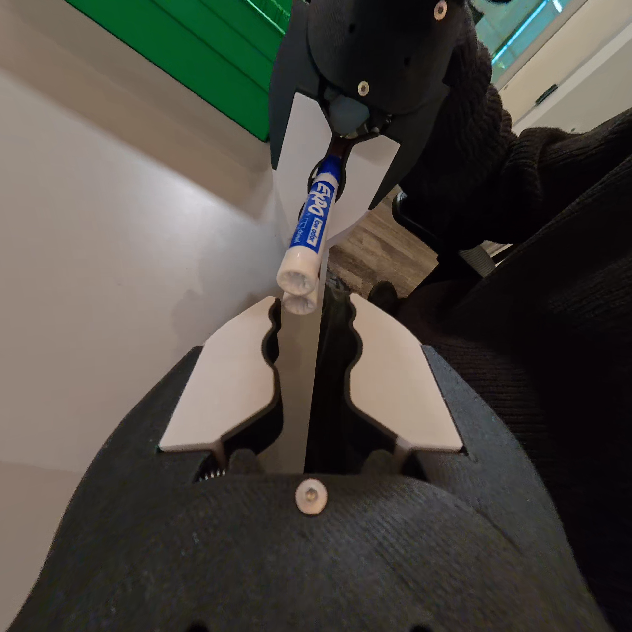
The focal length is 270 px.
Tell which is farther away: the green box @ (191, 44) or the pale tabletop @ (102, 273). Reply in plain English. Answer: Of the green box @ (191, 44) and the pale tabletop @ (102, 273), the one with the larger depth is the green box.
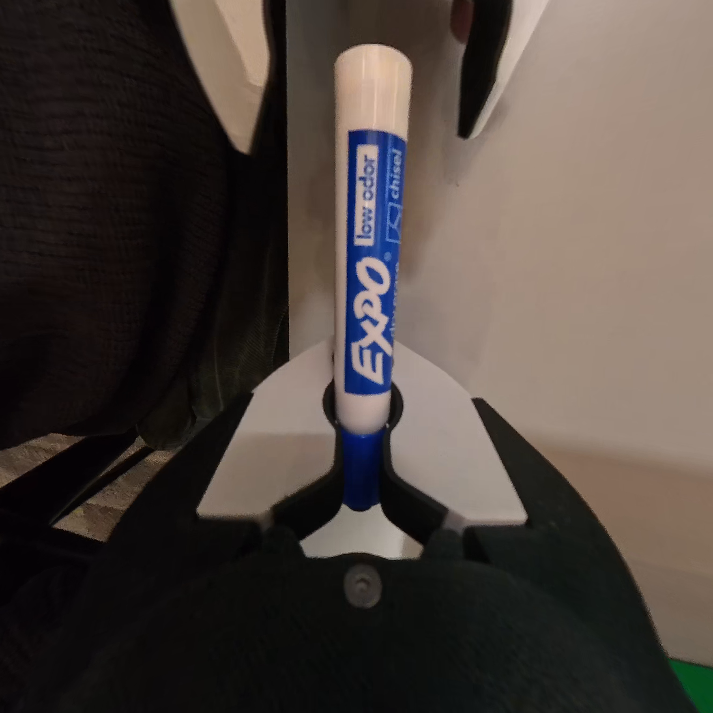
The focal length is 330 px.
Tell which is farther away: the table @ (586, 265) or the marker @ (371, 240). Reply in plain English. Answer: Of the table @ (586, 265) and the marker @ (371, 240), the one with the larger depth is the table.
